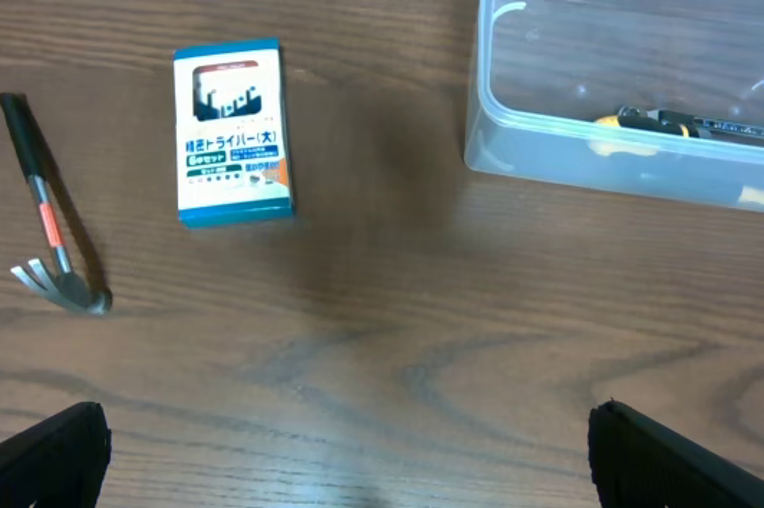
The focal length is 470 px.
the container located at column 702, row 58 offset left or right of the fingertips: 10.6 inches to the right.
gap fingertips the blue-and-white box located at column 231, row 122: 11.0 inches.
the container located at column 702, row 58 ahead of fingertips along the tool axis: 12.9 inches.
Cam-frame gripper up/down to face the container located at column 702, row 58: Up.
